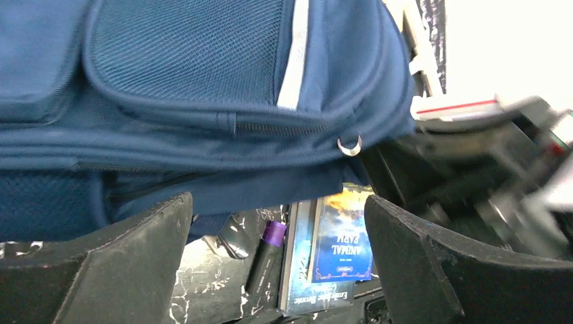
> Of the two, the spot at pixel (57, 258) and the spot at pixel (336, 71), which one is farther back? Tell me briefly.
The spot at pixel (336, 71), I'd say.
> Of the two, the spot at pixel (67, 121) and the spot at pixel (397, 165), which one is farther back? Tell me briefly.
The spot at pixel (397, 165), I'd say.
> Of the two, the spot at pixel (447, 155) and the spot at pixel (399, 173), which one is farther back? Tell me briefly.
The spot at pixel (399, 173), I'd say.
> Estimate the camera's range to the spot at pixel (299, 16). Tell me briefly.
That's 0.155 metres.
